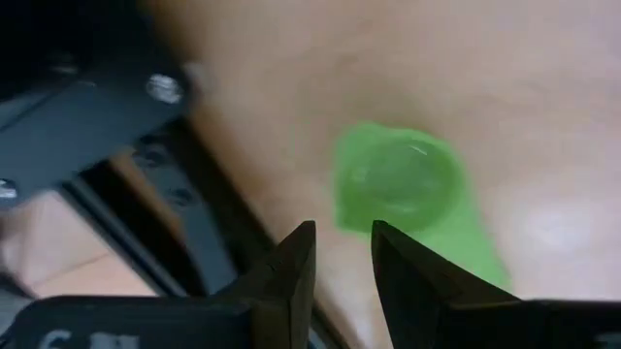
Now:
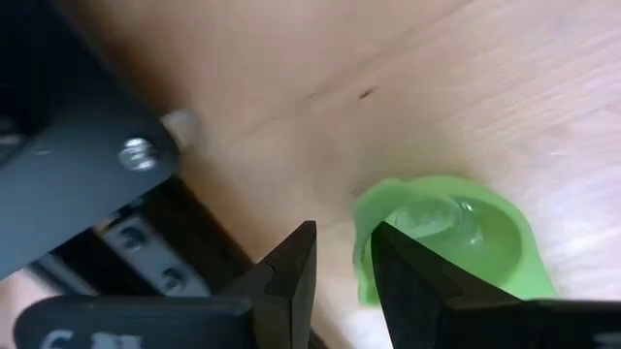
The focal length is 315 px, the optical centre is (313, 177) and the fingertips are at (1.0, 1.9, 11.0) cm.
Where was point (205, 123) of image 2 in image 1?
[215, 75]
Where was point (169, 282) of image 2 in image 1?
[178, 200]
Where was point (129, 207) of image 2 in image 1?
[151, 137]
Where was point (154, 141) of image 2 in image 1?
[175, 78]
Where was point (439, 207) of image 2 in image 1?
[401, 151]
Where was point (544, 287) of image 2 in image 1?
[477, 233]
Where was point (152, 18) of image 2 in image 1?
out of view
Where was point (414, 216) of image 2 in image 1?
[382, 157]
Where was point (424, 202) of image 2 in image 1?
[392, 146]
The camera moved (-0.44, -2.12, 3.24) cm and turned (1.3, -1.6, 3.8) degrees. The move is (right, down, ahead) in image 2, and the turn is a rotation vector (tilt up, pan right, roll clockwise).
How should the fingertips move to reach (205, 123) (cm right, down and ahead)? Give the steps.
Match in image 1: (215, 75)
Lens distortion: small
Without the rotation = (215, 75) rotated by (-1.3, 1.6, -3.8) degrees = (219, 90)
Shift in y = 90 - 123 = -33 px
Pixels from centre = 90 - 177 = -87 px
Depth = (focal length × move down - pixels from centre × move ahead) / shift = (315 × (-2.12) - (-87) × 3.24) / (-33) = (-667.8 - (-281.88)) / (-33) = -385.92 / (-33) = 11.7 cm
Right of the camera = (x - centre x) × depth / focal length = (205 - 313) × 11.7 / 315 = -4.0 cm
Down from the camera = (y - centre y) × depth / focal length = (123 - 177) × 11.7 / 315 = -2.0 cm
From the fingertips = (right, down, depth) - fingertips = (-4.0, -2.0, 11.7) - (1.0, 1.9, 11.0) = (-5.0, -3.9, 0.7) cm
Would the fingertips close on that exact spot? no
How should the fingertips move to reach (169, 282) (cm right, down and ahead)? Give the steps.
Match in image 1: (178, 200)
Lens distortion: small
Without the rotation = (178, 200) rotated by (-1.3, 1.6, -3.8) degrees = (190, 215)
Shift in y = 215 - 282 = -67 px
Pixels from centre = 215 - 177 = 38 px
Depth = (focal length × move down - pixels from centre × move ahead) / shift = (315 × (-2.12) - 38 × 3.24) / (-67) = (-667.8 - 123.12) / (-67) = -790.92 / (-67) = 11.8 cm
Right of the camera = (x - centre x) × depth / focal length = (169 - 313) × 11.8 / 315 = -5.4 cm
Down from the camera = (y - centre y) × depth / focal length = (282 - 177) × 11.8 / 315 = 3.9 cm
From the fingertips = (right, down, depth) - fingertips = (-5.4, 3.9, 11.8) - (1.0, 1.9, 11.0) = (-6.4, 2.0, 0.8) cm
Would the fingertips close on that exact spot? no
